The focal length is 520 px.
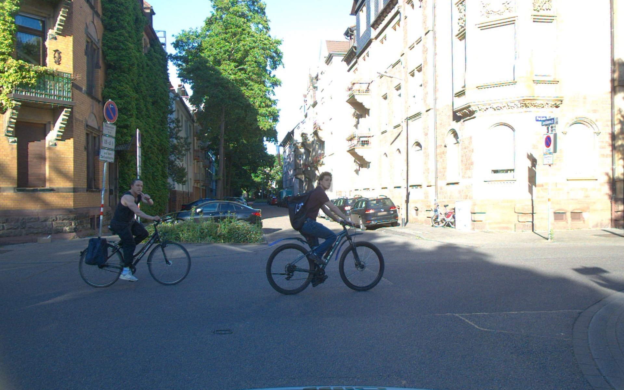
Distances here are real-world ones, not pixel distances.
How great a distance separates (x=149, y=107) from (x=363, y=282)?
25.9 metres

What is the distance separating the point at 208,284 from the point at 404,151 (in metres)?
21.3

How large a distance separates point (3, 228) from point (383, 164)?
23.1 metres

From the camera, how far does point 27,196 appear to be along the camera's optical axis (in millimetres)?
16916

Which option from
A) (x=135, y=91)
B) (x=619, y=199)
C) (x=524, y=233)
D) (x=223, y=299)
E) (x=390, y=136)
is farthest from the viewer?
(x=390, y=136)

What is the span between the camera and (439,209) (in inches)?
900

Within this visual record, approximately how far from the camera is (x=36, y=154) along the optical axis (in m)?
17.4

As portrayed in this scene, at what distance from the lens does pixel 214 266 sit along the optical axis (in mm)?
11038

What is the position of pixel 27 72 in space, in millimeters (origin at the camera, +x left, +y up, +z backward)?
(8878, 3468, -16077)

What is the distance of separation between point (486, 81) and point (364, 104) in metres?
16.5

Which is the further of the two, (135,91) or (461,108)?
(135,91)

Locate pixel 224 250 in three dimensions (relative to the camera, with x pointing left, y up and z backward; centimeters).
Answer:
(275, -167, -1558)

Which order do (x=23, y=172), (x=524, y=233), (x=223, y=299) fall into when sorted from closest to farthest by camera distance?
(x=223, y=299) < (x=23, y=172) < (x=524, y=233)

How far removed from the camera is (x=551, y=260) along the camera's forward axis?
36.8 feet

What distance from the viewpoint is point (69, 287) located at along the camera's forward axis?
8.87 metres

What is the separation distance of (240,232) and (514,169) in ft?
34.7

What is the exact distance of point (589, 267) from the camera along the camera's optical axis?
10244 millimetres

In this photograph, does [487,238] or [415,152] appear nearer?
[487,238]

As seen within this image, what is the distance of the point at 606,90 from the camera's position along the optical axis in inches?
791

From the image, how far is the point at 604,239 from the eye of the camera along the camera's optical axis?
647 inches

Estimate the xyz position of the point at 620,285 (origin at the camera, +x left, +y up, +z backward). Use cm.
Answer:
(-501, -147, -864)

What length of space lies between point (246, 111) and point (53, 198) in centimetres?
2627

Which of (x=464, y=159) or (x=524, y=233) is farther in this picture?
(x=464, y=159)
